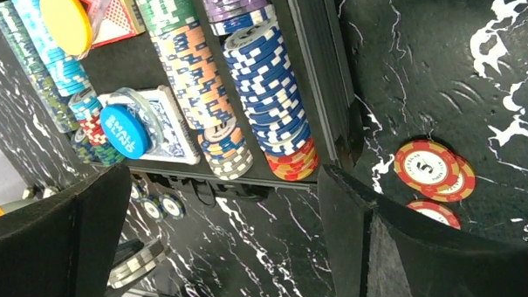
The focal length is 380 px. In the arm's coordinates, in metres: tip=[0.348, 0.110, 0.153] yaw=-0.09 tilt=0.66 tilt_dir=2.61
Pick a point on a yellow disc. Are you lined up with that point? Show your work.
Yellow disc: pixel (65, 15)
Spot straight below the gripper: (322, 80)
Gap right in the image ~ -0.183 m
Gap up in the image ~ 0.013 m
Image right, in the arm's axes = (cos(yaw), sin(yaw)) = (cos(-0.09), sin(-0.09)) = (0.996, -0.090)
Image up, in the arm's axes = (-sin(yaw), cos(yaw)) = (0.090, 0.996)
Move = gap right * image right + gap up * image up = -0.183 * (0.996, -0.090) + 0.013 * (0.090, 0.996) = (-0.181, 0.029) m
Goal = tip + move = (0.348, 0.110) + (-0.181, 0.029) = (0.167, 0.139) m
Distance to move = sqrt((-0.181)**2 + 0.029**2) = 0.183 m
Lined up (within 0.02 m)? 0.183 >= 0.02, so no
